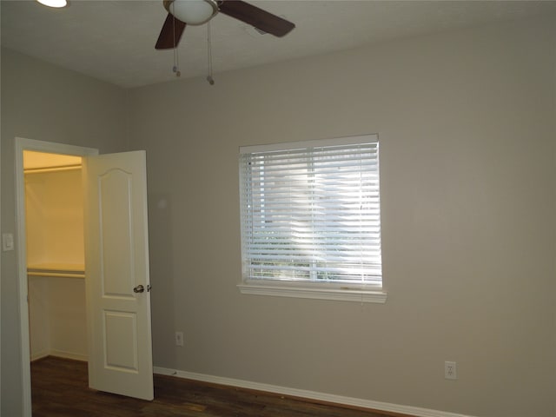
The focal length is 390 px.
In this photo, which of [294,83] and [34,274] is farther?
[34,274]

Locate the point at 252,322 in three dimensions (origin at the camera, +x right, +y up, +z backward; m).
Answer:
(-0.23, -1.01, -3.41)

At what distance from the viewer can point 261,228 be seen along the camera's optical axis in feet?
11.3

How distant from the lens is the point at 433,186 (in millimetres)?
2826

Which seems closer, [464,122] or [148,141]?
[464,122]

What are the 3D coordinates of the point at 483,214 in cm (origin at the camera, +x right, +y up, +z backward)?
(143, -4, -270)

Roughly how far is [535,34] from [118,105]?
3583 mm

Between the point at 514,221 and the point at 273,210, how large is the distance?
5.96 feet

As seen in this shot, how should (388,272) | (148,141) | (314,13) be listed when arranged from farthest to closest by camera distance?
(148,141)
(388,272)
(314,13)

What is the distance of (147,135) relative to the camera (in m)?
3.88

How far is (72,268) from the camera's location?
4125 millimetres

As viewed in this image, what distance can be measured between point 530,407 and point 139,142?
393 cm

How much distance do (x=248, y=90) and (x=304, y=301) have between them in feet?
6.22

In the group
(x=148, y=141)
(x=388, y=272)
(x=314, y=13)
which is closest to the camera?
(x=314, y=13)

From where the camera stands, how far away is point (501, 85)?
2650 millimetres

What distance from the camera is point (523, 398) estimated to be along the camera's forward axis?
2621mm

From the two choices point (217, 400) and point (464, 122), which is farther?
point (217, 400)

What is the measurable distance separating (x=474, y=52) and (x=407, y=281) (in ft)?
5.56

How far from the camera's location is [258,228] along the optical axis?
345cm

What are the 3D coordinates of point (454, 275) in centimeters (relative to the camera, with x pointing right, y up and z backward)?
(127, -48, -278)

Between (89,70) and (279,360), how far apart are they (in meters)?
3.03

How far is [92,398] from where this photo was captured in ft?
11.1

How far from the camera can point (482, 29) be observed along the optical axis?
269cm
